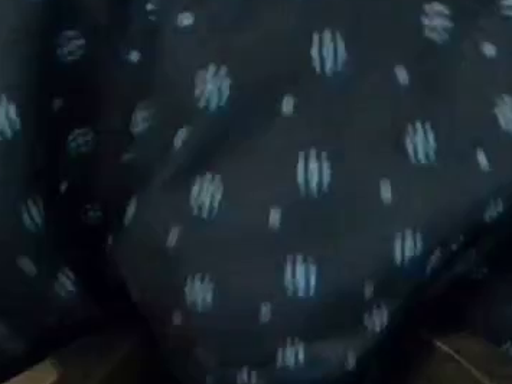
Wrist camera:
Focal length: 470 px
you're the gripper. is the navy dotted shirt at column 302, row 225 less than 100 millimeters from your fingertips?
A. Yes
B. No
A
